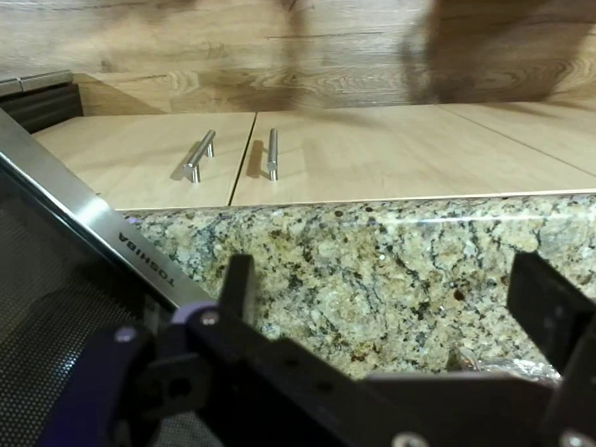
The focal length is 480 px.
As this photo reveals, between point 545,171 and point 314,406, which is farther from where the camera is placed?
point 545,171

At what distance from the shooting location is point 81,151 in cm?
74.3

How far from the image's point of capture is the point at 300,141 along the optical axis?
77.1 centimetres

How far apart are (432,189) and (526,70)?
0.861 m

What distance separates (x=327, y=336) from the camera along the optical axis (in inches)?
15.86

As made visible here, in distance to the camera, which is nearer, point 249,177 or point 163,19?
point 249,177

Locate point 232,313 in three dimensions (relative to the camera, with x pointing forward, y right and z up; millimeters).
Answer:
(117, -16, -22)

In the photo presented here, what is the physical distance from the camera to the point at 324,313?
1.296 feet

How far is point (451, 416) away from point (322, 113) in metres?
1.022

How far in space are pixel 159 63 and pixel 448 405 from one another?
118.8cm

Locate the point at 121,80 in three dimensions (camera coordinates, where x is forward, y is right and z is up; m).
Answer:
(1.150, -0.427, 0.347)

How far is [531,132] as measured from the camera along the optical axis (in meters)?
0.767

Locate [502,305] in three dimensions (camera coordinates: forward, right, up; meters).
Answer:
(0.398, 0.171, -0.069)

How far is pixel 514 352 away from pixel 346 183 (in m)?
0.242

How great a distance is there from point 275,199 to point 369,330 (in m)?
0.171

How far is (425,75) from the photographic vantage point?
1.174 m

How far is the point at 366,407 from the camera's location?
77 mm

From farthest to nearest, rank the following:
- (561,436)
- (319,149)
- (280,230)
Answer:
(319,149) > (280,230) > (561,436)

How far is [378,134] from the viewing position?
0.807m

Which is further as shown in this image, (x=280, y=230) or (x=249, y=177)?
(x=249, y=177)

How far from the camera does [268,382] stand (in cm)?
8.6

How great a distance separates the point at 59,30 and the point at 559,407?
4.208 ft

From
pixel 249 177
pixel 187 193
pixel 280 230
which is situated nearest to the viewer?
pixel 280 230
